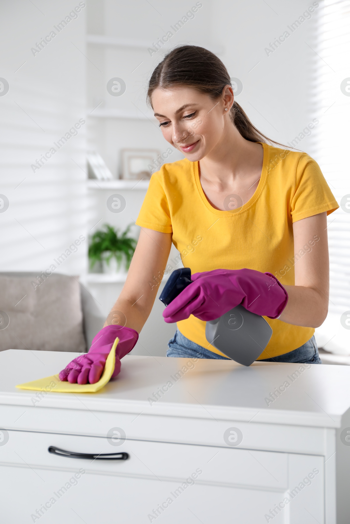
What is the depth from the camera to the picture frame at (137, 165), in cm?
270.9
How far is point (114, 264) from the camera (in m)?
2.676
